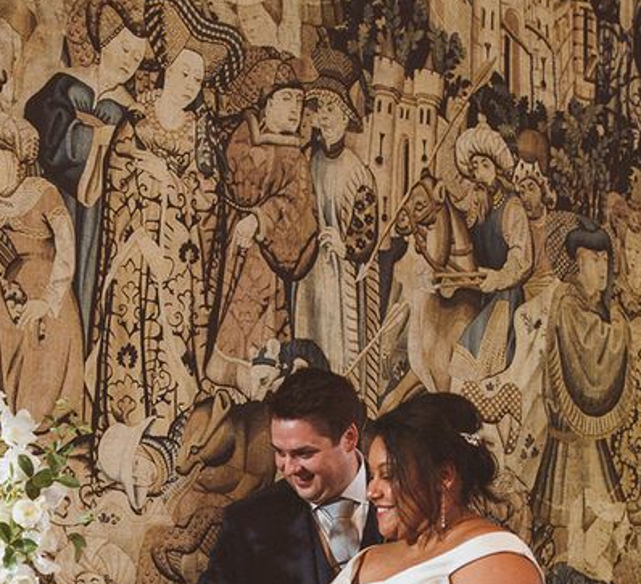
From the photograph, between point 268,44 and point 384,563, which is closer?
point 384,563

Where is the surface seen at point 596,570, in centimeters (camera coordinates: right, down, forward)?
(107, 108, 625)

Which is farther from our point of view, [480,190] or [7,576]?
[480,190]

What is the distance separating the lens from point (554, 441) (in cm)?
623

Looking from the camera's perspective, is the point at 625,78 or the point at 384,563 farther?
the point at 625,78

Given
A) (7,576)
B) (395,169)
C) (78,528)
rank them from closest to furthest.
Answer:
(7,576) → (78,528) → (395,169)

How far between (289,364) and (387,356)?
44 cm

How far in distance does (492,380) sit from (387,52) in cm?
130

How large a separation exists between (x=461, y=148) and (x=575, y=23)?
32.7 inches

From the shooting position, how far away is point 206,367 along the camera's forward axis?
5.42 meters

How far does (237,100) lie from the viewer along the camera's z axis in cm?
563

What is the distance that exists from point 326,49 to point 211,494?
1693 millimetres

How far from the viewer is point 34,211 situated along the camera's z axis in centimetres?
517

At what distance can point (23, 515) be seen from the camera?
13.1 feet

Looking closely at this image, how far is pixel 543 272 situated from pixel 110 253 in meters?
1.86

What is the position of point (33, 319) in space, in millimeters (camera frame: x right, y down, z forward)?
(-927, 88, 5117)

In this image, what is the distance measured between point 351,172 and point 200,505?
1375mm

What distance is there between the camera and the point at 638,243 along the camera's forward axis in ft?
21.5

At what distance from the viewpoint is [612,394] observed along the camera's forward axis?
6.40m

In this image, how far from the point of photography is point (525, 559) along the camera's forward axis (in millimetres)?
4246

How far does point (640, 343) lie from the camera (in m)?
6.49

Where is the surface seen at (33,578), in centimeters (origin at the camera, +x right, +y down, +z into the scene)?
(-74, 73, 404)

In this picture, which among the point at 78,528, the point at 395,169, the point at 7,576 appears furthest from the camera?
the point at 395,169
